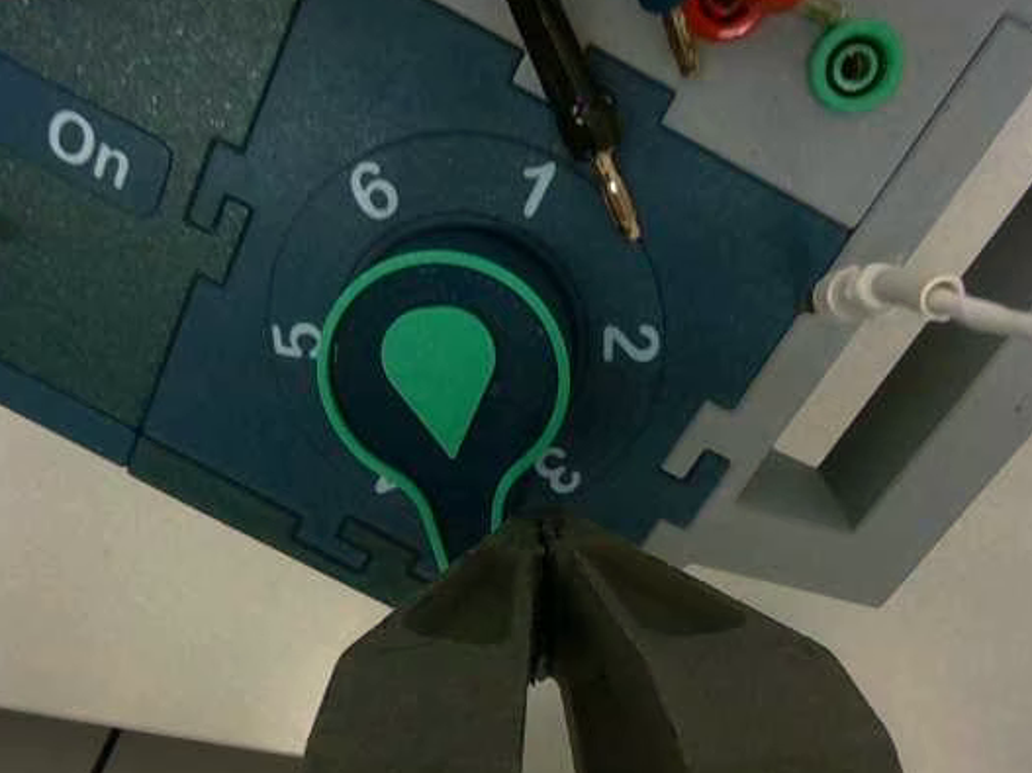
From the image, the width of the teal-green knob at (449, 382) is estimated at 42 millimetres.
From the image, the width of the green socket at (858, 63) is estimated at 14 millimetres.
